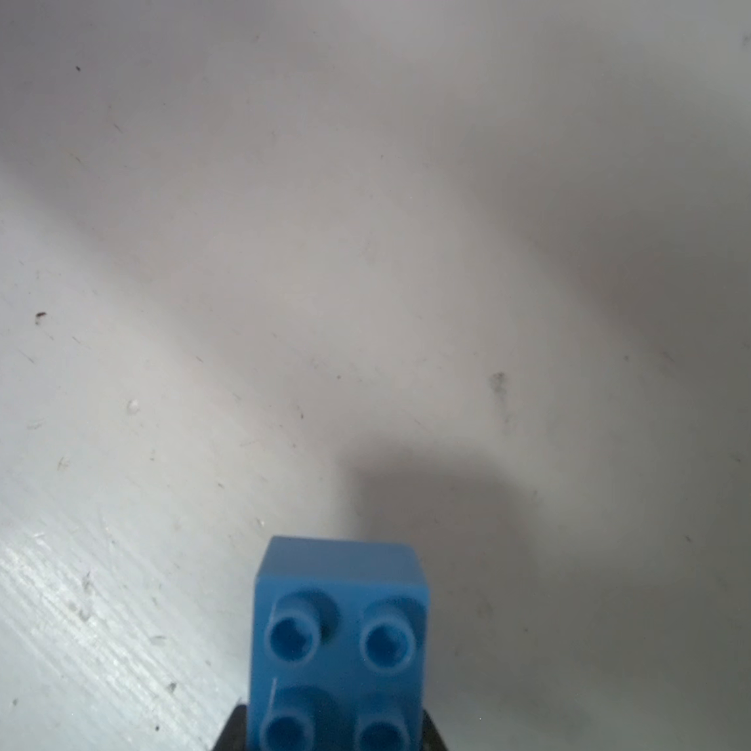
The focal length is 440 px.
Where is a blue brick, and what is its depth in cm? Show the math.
Location: (357, 723)
Endpoints: (252, 661), (423, 670)
Apparent size = sqrt((423 - 252)**2 + (670 - 661)**2) = 171 px
Actual size ~ 2.9 cm
Distance from the camera = focal length * actual size / apparent size = 440 * 2.9 / 171 = 7.5 cm
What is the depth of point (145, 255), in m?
0.132
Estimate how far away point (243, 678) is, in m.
0.127
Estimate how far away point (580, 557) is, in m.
0.135
